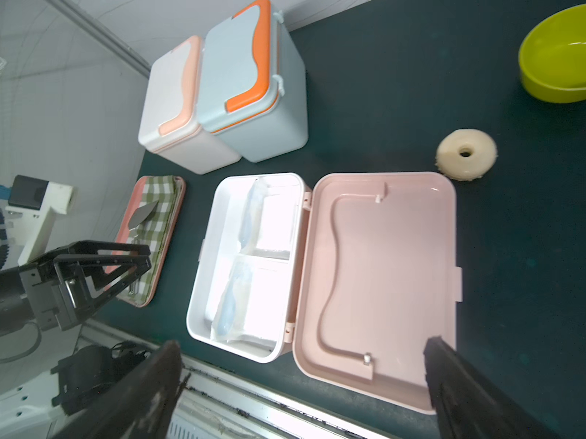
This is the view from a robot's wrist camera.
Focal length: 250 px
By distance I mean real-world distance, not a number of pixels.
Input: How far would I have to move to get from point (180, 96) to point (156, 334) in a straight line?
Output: Around 0.465 m, point to point.
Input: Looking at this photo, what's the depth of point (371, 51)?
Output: 0.471 m or so.
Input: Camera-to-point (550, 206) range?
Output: It's roughly 0.293 m from the lens.
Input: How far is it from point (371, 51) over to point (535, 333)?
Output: I get 0.483 m.
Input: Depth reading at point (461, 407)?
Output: Approximately 0.074 m.
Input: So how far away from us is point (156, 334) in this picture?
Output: It's roughly 0.548 m from the lens.
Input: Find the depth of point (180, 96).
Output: 0.447 m from the camera.
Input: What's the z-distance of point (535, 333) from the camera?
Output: Point (535, 333) sits about 0.273 m away.
